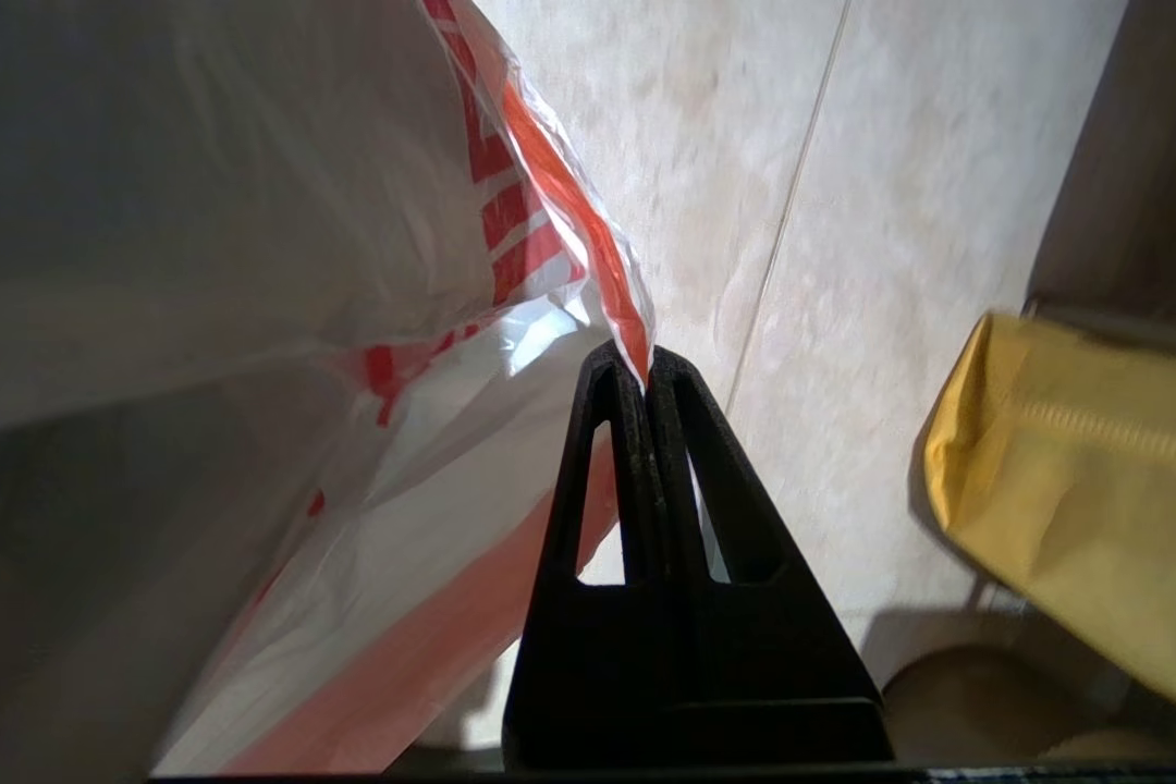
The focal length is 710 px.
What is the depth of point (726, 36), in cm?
35.1
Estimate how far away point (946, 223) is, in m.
0.435
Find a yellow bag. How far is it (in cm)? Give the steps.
Pixel: (1104, 444)
Opposite edges: (1091, 645), (1161, 354)
Apparent size = √((1161 - 1091)² + (645 - 354)²) = 299 px
True size ≈ 17.2 cm
Distance = focal length × true size / apparent size = 710 × 17.2 / 299 = 40.8 cm
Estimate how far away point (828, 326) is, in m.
0.421
